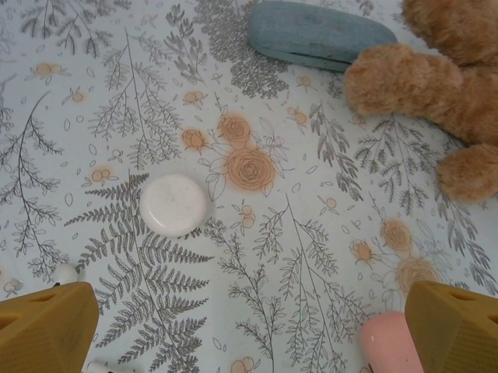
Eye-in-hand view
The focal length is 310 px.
Compared to the round white case at (173,204), which way vertically is the pink case at (387,342) in the image, down or up?
[A] up [B] down
[B]

Is the 11 cm finger gap wide enough to fit the round white case at (173,204)?
[A] No [B] Yes
[B]

I need the pink case at (387,342) at the round white case at (173,204). Do I move it left or right in the picture?
[A] right [B] left
[B]

Given the pink case at (387,342), is the floral cloth at (311,256) left or right of it in the image?
[A] right [B] left
[B]

In the picture, does the path from the floral cloth at (311,256) to the pink case at (387,342) go down or up?
[A] up [B] down
[B]

Moving the round white case at (173,204) horizontally to reach the tiny white bud: right or left?
[A] left [B] right
[A]

As seen in the frame, should the round white case at (173,204) be carried up or down to reach the tiny white bud?
[A] up [B] down
[B]

